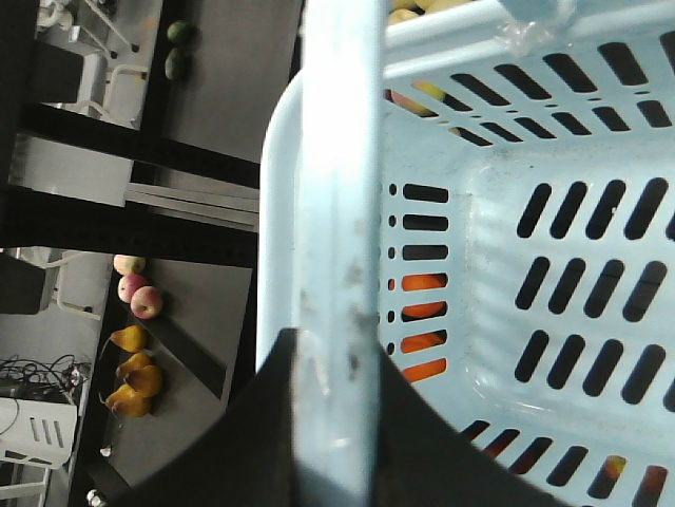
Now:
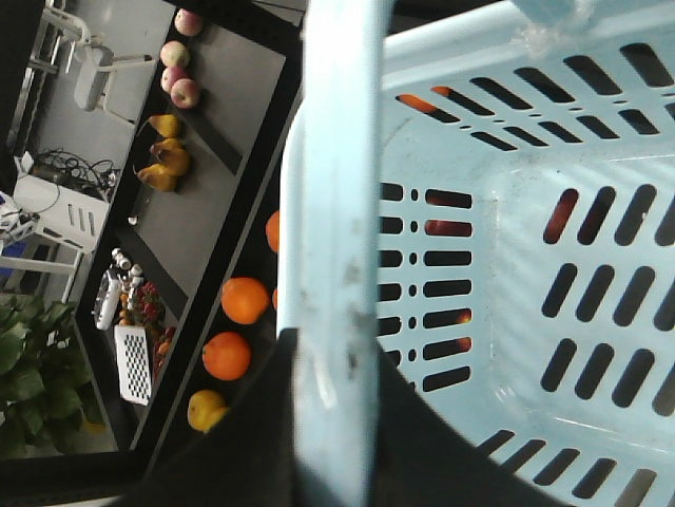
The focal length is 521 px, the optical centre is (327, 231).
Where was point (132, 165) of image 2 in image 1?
[98, 392]
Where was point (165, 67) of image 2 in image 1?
[120, 275]
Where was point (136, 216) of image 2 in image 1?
[109, 445]
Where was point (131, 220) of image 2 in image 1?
[104, 452]
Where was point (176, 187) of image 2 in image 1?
[151, 409]
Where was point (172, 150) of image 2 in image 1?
[141, 369]
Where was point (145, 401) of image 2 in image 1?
out of view
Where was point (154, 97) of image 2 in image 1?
[113, 309]
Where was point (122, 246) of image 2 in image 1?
[98, 487]
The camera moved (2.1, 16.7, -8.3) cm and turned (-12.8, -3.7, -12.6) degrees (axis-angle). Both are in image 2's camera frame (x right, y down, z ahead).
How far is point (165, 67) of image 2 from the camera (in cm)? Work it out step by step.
Match in image 1: (120, 275)
Lens distortion: small
Without the rotation = (120, 275) rotated by (12.8, 3.7, 12.6) degrees = (163, 117)
Disparity in y = 117 - 67 = 50 px
Pixels from centre = 117 - 231 = -114 px
Depth = (focal length * move down - pixels from centre * move ahead) / disparity = (521 * 16.7 - (-114) * (-8.3)) / 50 = (8700.7 - 946.2) / 50 = 7754.5 / 50 = 155.1 cm
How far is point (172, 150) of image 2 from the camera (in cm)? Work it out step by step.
Match in image 1: (141, 369)
Lens distortion: small
Without the rotation = (141, 369) rotated by (12.8, 3.7, 12.6) degrees = (170, 211)
Disparity in y = 211 - 150 = 61 px
Pixels from centre = 211 - 231 = -20 px
Depth = (focal length * move down - pixels from centre * move ahead) / disparity = (521 * 16.7 - (-20) * (-8.3)) / 61 = (8700.7 - 166) / 61 = 8534.7 / 61 = 139.9 cm
